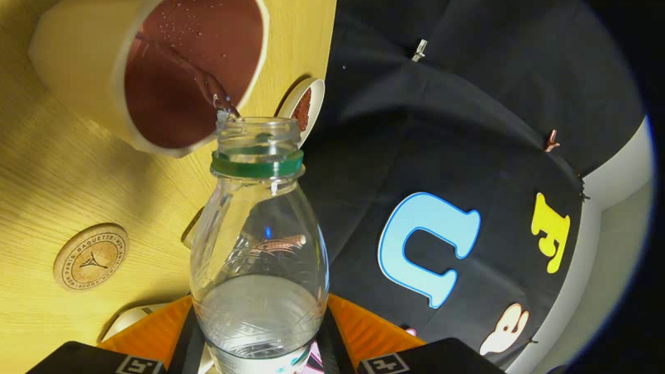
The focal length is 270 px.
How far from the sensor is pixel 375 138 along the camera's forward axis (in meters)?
0.791

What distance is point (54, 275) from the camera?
0.471ft

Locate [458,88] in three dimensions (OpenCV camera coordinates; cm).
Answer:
(50.1, -40.8, 88.8)

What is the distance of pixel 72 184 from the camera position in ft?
0.475

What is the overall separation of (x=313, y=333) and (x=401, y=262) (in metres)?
0.602

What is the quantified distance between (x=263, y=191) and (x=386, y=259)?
62.1 centimetres

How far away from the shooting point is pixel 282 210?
0.306 ft

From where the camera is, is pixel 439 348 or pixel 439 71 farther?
pixel 439 71

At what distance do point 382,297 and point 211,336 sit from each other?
1.990 ft

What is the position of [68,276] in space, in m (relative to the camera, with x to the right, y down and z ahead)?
(-0.261, 0.114, 0.163)

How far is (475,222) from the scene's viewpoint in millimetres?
743

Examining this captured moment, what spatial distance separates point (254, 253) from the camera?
8.9 centimetres

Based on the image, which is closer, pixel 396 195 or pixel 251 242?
pixel 251 242

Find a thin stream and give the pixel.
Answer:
[210, 87]

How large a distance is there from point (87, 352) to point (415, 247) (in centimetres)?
71.1

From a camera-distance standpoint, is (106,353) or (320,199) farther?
(320,199)

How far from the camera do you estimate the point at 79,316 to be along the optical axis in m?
0.194

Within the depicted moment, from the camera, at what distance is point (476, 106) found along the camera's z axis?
89.5cm
